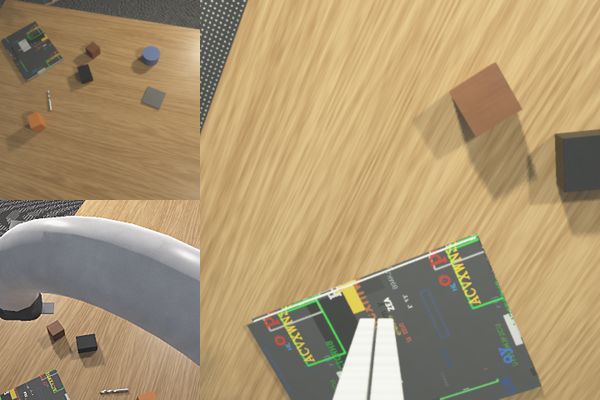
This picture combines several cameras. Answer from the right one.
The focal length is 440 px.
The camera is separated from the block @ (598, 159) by twenty-seven centimetres.
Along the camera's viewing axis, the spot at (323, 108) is thirty-one centimetres out.
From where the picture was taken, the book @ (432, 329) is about thirty-four centimetres away.
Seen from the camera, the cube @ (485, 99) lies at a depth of twenty-six centimetres.
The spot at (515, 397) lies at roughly thirty-six centimetres from the camera.
